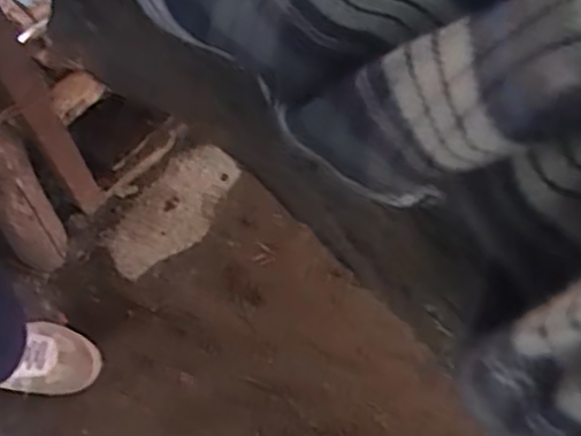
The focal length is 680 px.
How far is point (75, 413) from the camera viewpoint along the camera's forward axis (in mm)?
1089

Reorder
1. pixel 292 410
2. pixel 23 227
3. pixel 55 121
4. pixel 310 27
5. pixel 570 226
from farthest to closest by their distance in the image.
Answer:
pixel 292 410, pixel 23 227, pixel 55 121, pixel 310 27, pixel 570 226

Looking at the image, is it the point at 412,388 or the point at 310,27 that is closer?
the point at 310,27

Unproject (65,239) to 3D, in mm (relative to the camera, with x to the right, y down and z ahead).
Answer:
(-380, 37, 1148)

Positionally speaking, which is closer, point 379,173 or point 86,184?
point 379,173

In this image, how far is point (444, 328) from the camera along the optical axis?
147 millimetres

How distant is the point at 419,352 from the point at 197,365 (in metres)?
0.376

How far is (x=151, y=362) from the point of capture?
1133 mm

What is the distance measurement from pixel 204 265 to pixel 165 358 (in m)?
0.175

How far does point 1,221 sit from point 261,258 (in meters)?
0.440

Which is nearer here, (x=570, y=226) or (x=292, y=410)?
(x=570, y=226)

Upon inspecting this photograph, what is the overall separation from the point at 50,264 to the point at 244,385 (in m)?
0.385

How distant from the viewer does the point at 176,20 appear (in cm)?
12.0

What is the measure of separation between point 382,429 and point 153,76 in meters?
1.031

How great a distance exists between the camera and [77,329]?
1.135m

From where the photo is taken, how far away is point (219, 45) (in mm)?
116

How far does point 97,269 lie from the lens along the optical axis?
118.2cm

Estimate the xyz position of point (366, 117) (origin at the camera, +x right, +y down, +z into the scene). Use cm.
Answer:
(0.9, -1.2, 8.3)

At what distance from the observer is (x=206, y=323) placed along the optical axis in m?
1.176

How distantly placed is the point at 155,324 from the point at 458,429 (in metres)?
0.527

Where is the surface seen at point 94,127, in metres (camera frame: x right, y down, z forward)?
(-0.358, -0.167, 1.243)

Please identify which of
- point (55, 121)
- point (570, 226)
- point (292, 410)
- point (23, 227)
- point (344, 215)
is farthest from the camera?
point (292, 410)

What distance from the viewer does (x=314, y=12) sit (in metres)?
0.085
